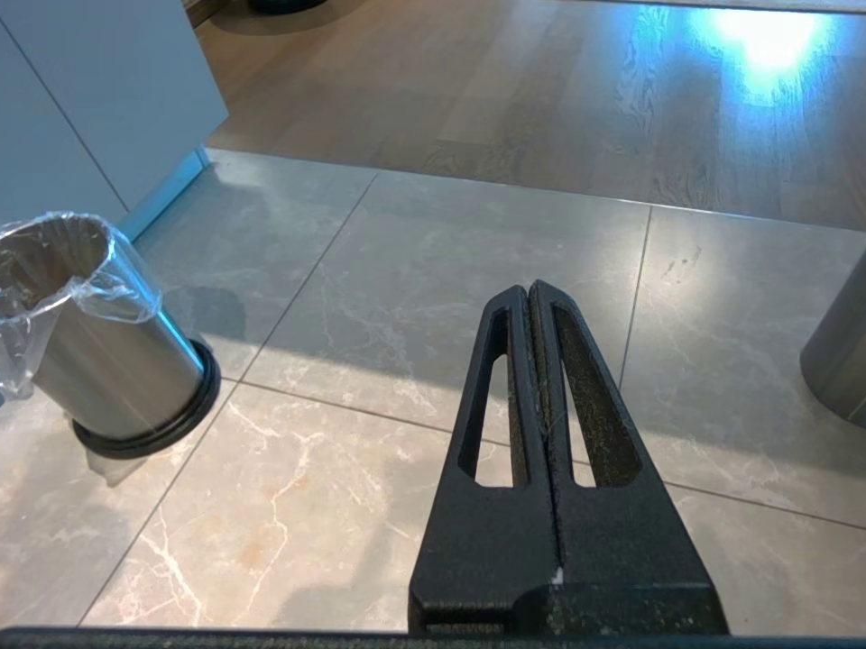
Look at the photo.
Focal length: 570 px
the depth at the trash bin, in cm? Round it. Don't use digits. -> seventy centimetres
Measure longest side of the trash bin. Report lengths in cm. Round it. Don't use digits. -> thirty-seven centimetres
